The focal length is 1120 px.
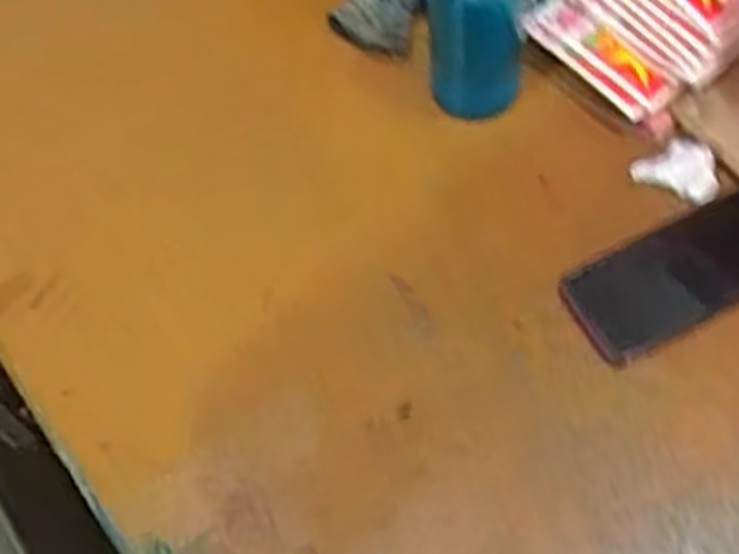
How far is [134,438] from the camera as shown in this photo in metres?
0.784

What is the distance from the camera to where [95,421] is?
2.635 ft

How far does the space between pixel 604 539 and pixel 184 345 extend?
322 millimetres

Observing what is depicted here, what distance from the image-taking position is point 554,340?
771 millimetres

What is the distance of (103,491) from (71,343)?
0.393 feet

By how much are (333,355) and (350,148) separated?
0.631ft

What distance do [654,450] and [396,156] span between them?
0.964 feet

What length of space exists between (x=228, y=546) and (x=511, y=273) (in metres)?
0.266

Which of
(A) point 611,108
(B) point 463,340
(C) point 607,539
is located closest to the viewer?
(C) point 607,539

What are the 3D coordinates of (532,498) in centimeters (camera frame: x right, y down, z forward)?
(10.6, 14.3, 72.6)

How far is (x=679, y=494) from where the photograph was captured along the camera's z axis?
712 mm

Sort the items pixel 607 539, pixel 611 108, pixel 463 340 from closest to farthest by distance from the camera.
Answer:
pixel 607 539 < pixel 463 340 < pixel 611 108

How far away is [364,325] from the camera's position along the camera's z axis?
787 millimetres

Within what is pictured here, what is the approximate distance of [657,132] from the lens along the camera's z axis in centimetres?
83.5

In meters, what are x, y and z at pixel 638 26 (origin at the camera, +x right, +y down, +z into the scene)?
(0.201, -0.187, 0.828)

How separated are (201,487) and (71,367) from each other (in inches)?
5.74

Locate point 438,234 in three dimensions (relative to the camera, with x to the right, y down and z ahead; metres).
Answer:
(0.050, -0.031, 0.812)

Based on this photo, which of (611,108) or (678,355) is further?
(611,108)

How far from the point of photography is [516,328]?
30.56 inches

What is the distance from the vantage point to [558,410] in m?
0.748

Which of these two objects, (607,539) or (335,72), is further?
(335,72)

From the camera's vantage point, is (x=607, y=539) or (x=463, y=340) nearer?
(x=607, y=539)

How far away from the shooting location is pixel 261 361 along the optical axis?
78.8 centimetres
